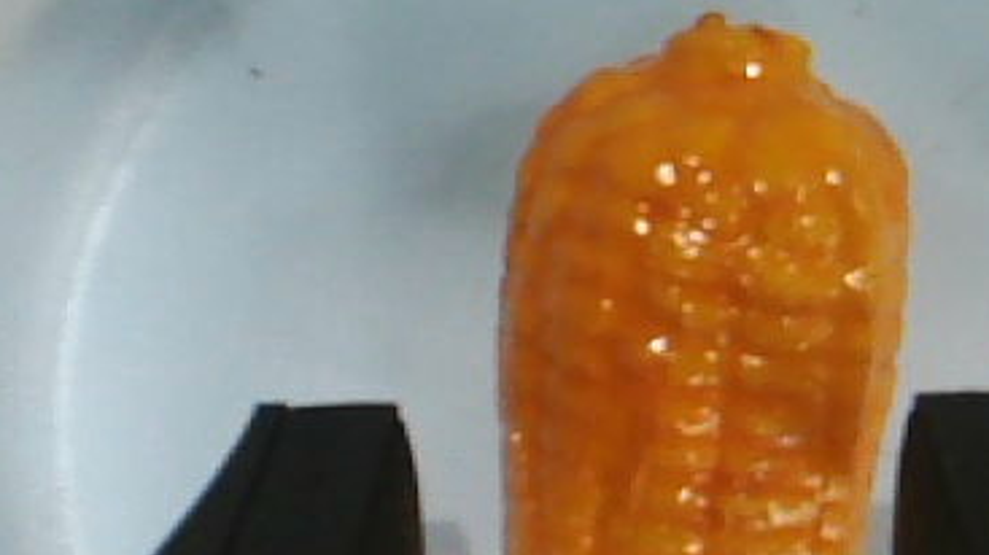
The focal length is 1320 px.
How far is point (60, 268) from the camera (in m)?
0.172
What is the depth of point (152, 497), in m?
0.178
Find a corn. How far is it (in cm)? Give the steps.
Location: (707, 243)
Edges: (502, 412), (882, 421)
Size in pixels = √((882 − 502)² + (421 − 412)²) = 380 px
Real size ≈ 3.7 cm
Distance = focal length × real size ÷ size in pixels = 1320 × 3.7 ÷ 380 = 12.9 cm
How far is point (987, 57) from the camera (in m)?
0.158
